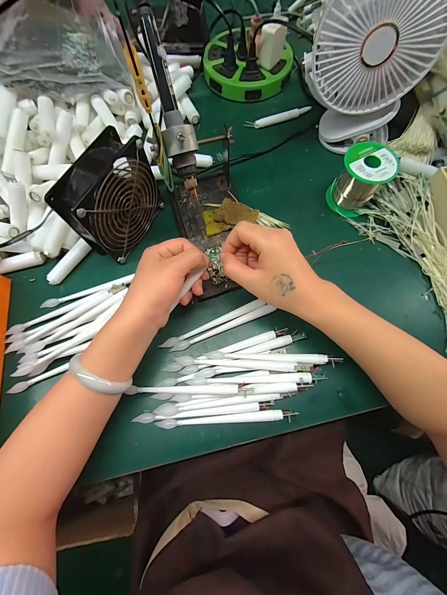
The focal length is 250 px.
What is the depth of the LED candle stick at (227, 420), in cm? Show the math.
Edge pixels: (155, 424), (298, 413)
Real size: about 16.4 cm
Size in the image = sqrt((298 - 155)^2 + (424 - 413)^2) = 143 px
Depth = focal length * real size / size in the image = 250 * 16.4 / 143 = 28.7 cm
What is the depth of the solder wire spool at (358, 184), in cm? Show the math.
Edge pixels: (387, 147), (328, 206)
Real size: about 11.9 cm
Size in the image = sqrt((387 - 328)^2 + (206 - 147)^2) = 83 px
Depth = focal length * real size / size in the image = 250 * 11.9 / 83 = 35.8 cm
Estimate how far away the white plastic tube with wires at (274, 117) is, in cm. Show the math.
Edge pixels: (245, 126), (311, 108)
Real size: about 12.1 cm
Size in the image = sqrt((311 - 245)^2 + (126 - 108)^2) = 68 px
Depth = focal length * real size / size in the image = 250 * 12.1 / 68 = 44.5 cm
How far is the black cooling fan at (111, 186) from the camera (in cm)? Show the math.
Edge pixels: (142, 143), (69, 226)
Real size: about 14.2 cm
Size in the image = sqrt((142 - 69)^2 + (226 - 143)^2) = 111 px
Depth = focal length * real size / size in the image = 250 * 14.2 / 111 = 32.0 cm
